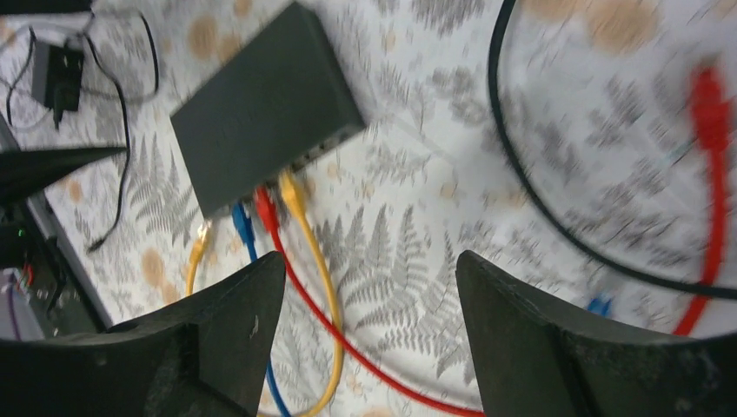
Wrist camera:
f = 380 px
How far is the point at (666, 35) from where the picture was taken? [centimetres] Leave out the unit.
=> 18.0
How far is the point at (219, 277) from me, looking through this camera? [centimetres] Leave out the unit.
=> 34.8
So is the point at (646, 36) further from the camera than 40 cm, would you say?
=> No
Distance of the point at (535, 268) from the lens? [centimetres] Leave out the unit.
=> 21.6
